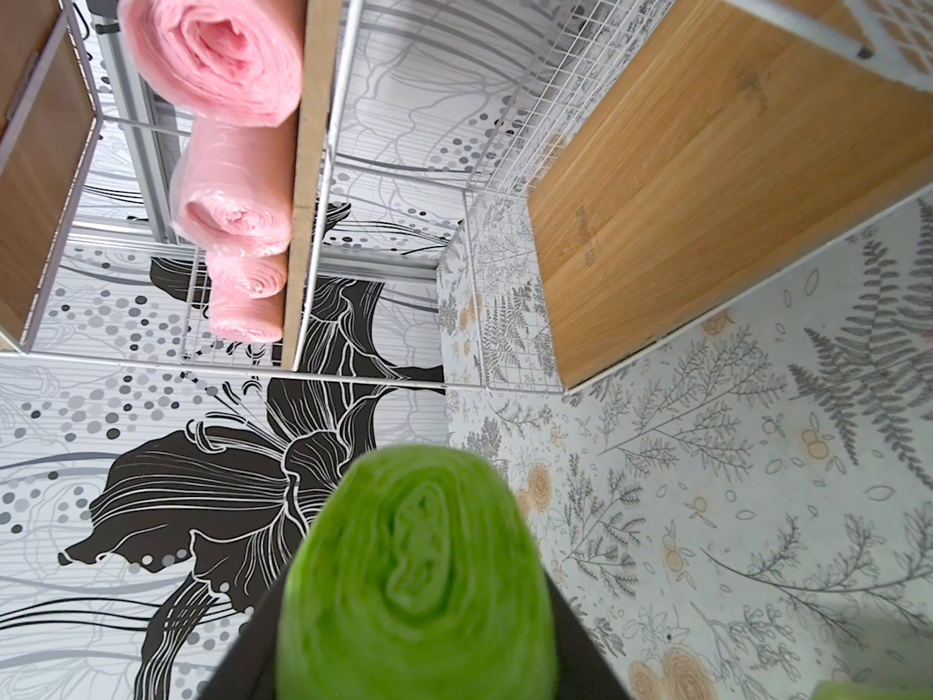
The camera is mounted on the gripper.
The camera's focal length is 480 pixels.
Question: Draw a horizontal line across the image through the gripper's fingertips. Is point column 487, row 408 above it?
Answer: Yep.

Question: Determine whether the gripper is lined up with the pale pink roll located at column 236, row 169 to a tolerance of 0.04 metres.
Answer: Nope.

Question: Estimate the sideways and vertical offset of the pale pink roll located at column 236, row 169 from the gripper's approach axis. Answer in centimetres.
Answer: You'd move 7.4 centimetres left and 4.7 centimetres up.

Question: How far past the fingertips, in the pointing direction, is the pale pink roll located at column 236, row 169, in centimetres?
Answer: Around 13.6 centimetres to go.

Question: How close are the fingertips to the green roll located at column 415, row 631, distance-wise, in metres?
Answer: roughly 0.031 metres

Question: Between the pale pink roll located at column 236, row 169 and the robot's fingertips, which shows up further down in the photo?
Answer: In the photo, the robot's fingertips appear further down.

